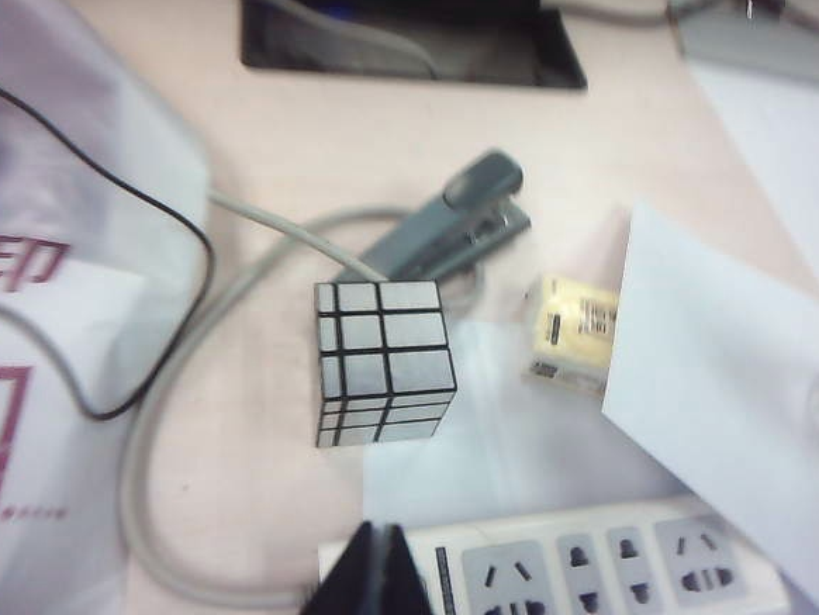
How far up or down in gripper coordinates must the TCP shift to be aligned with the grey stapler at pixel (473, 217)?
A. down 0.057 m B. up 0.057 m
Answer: A. down 0.057 m
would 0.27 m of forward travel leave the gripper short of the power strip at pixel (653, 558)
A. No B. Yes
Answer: A. No
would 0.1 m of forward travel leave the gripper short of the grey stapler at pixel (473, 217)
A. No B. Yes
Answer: B. Yes
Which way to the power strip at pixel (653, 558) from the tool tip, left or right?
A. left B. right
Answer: B. right
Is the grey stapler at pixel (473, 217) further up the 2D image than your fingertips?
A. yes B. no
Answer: A. yes
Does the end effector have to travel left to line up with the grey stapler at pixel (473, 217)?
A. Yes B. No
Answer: B. No
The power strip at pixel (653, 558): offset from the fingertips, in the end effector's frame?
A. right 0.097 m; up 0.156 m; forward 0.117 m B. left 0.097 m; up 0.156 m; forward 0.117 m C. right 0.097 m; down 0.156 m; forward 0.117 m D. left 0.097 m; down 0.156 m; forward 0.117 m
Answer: C. right 0.097 m; down 0.156 m; forward 0.117 m
